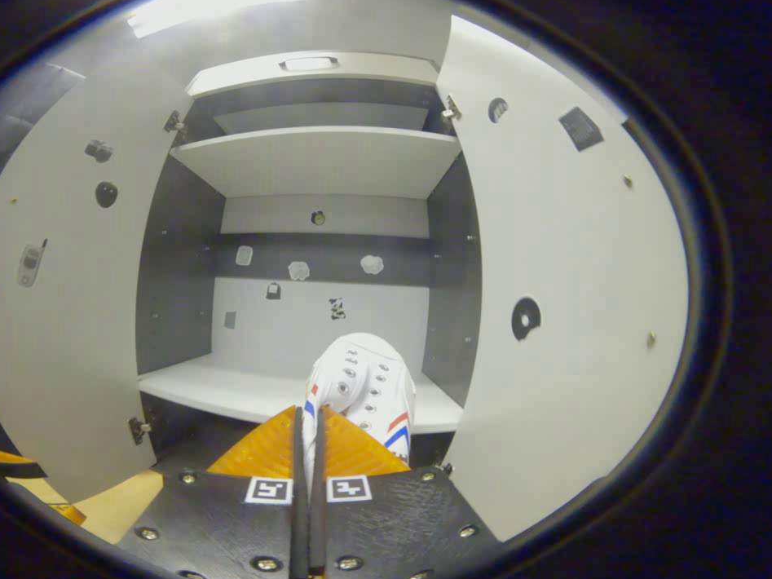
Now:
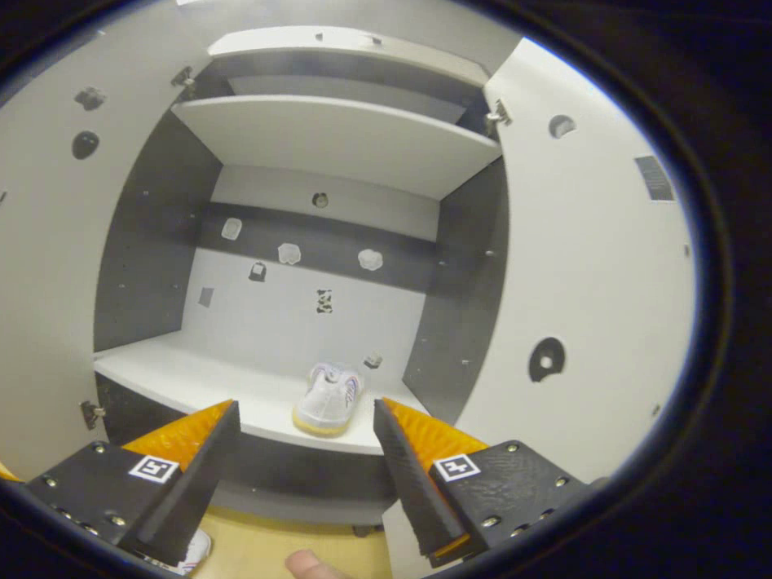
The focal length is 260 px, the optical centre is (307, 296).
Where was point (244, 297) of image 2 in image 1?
[265, 315]
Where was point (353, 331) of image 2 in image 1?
[368, 332]
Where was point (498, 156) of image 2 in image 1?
[460, 150]
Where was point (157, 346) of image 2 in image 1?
[193, 366]
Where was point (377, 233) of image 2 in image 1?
[375, 239]
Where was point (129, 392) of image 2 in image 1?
[171, 409]
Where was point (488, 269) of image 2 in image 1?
[472, 253]
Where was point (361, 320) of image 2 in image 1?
[374, 320]
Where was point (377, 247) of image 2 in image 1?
[377, 252]
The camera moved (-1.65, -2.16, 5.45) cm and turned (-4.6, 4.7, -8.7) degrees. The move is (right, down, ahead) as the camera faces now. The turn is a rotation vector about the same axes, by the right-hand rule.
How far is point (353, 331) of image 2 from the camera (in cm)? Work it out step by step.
In image 1: (368, 332)
Lens distortion: small
Corrected for the turn = (368, 332) rotated by (4.6, -4.7, 8.7) degrees = (341, 318)
Parallax in y = 318 − 331 = -13 px
Pixels from centre = 318 − 296 = 22 px
Depth = (focal length × move down − pixels from centre × move ahead) ÷ parallax = (260 × (-2.16) − 22 × 5.45) ÷ (-13) = (-561.6 − 119.9) ÷ (-13) = -681.5 ÷ (-13) = 52.4 cm
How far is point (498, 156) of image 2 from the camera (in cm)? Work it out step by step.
In image 1: (460, 150)
Lens distortion: too large to triangulate
Depth by eye ≈ 25.2 cm
